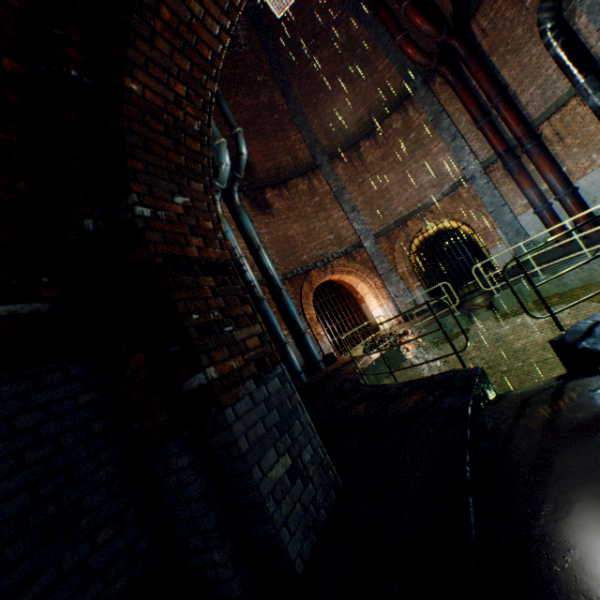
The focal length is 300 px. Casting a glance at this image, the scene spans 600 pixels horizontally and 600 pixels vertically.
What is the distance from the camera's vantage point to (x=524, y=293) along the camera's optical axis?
10.3m

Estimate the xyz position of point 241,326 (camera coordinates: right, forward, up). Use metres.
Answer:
(-0.46, 2.37, -0.21)

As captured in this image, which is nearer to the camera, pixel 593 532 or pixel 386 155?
pixel 593 532

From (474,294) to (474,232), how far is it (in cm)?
331

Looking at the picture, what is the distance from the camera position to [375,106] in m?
15.2

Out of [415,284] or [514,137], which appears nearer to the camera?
[514,137]

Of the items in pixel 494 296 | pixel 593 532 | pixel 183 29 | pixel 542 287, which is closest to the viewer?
pixel 593 532

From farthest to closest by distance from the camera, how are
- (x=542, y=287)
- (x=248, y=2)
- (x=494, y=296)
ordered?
(x=248, y=2) → (x=494, y=296) → (x=542, y=287)

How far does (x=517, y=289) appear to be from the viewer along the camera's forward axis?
1035 cm

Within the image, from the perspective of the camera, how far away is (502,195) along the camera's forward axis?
1279 centimetres

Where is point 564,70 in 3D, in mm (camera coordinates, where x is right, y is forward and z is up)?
(8263, 9359, 7151)

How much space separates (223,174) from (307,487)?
12066 millimetres

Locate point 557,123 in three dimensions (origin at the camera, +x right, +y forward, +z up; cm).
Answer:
(909, 1060, 624)

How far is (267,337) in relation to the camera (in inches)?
102

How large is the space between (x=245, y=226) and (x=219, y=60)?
11436 millimetres

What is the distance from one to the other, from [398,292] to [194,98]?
13.9 metres

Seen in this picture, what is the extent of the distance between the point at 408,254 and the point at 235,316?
14.5 metres

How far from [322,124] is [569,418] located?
17.2 meters

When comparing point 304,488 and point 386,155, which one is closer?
point 304,488

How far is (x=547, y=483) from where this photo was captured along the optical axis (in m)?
2.21

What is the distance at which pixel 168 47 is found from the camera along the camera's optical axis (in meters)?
2.06

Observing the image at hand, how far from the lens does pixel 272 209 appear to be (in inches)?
604

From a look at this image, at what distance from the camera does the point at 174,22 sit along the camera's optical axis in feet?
6.61
